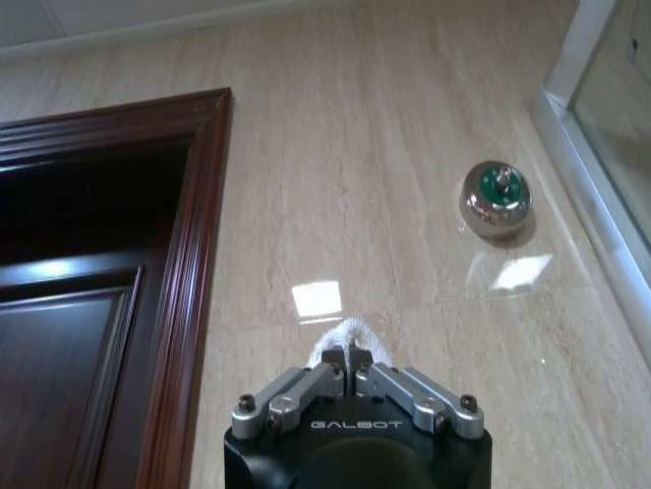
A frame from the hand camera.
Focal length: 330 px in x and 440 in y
[INFO] pixel (130, 119)/the round chrome wall fitting at (494, 199) farther from lens: pixel (130, 119)
[INFO] pixel (378, 90) → the round chrome wall fitting at (494, 199) length: 27 centimetres
[INFO] pixel (331, 180) observed depth: 52 centimetres
[INFO] pixel (378, 90) or pixel (184, 355) nearer camera: pixel (184, 355)
[INFO] measured depth of pixel (228, 362): 40 centimetres
[INFO] pixel (130, 119) to pixel (249, 20) straight line: 32 centimetres
[INFO] pixel (249, 20) distance to camera: 75 centimetres
